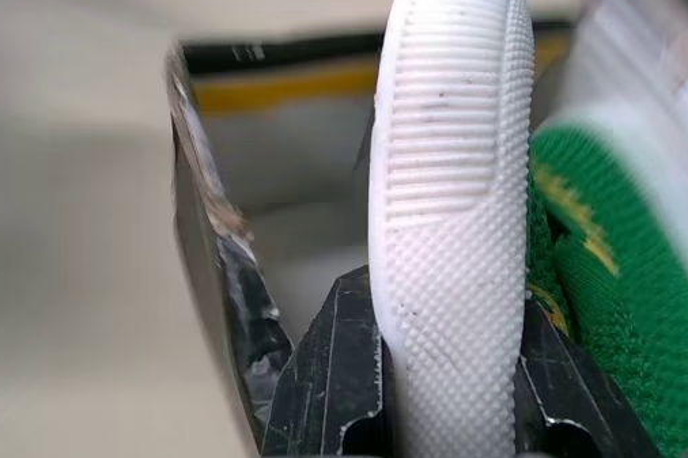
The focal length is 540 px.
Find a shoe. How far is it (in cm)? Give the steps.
Pixel: (454, 214)
Edge pixels: (369, 218), (525, 224)
Size in pixels = sqrt((525 - 369)**2 + (224 - 218)**2) = 156 px
Physical size ~ 2.1 cm
Depth = focal length * physical size / size in pixels = 540 * 2.1 / 156 = 7.3 cm
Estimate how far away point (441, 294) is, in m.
0.07
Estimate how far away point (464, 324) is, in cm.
6.5
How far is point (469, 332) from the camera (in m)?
0.07
